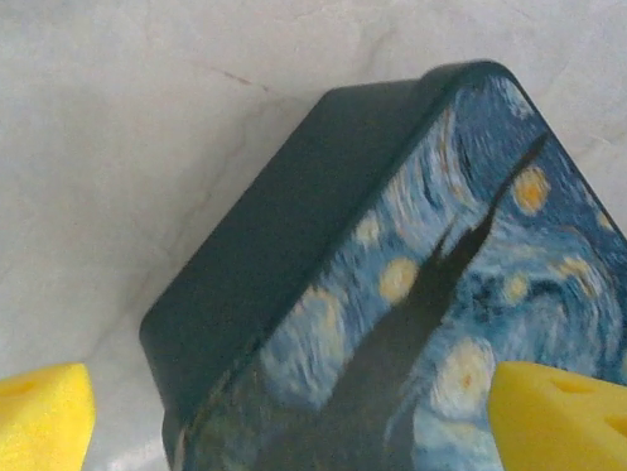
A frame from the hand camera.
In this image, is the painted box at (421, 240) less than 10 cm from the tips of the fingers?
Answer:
Yes.
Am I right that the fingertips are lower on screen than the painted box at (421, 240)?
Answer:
Yes.
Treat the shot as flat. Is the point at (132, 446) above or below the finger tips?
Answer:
Below.
